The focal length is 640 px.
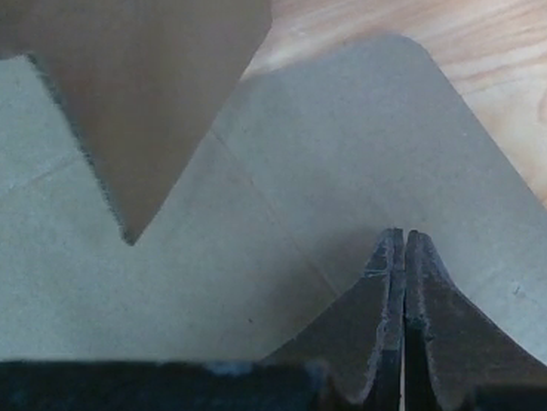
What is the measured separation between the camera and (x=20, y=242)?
14.1 centimetres

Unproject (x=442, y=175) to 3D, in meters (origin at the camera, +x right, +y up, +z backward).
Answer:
(0.043, 0.008, -0.159)

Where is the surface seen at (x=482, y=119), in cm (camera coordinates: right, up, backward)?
(5.7, 2.3, -16.7)

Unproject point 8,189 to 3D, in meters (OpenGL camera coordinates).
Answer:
(-0.052, 0.004, -0.143)

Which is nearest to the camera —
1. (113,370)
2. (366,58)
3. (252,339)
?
(113,370)

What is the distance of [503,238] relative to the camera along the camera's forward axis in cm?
15.7

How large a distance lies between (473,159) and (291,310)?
0.06 meters

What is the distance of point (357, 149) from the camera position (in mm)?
157

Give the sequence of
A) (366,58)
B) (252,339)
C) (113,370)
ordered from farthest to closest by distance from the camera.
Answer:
(366,58), (252,339), (113,370)

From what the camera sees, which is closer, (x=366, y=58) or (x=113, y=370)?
(x=113, y=370)

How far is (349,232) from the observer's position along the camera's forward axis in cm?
15.2

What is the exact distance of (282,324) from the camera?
145mm

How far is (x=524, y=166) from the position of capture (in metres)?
0.17

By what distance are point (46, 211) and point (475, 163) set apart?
0.328ft

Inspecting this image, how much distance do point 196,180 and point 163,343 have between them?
3.5cm

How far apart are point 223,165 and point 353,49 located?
0.152ft

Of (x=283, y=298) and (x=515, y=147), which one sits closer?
(x=283, y=298)

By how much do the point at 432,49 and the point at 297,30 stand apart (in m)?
0.04

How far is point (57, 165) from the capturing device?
14.6 cm

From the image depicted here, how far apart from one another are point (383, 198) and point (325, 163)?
16mm

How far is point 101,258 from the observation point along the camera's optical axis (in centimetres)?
14.3

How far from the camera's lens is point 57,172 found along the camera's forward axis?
0.478ft

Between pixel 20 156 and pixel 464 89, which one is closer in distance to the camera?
pixel 20 156
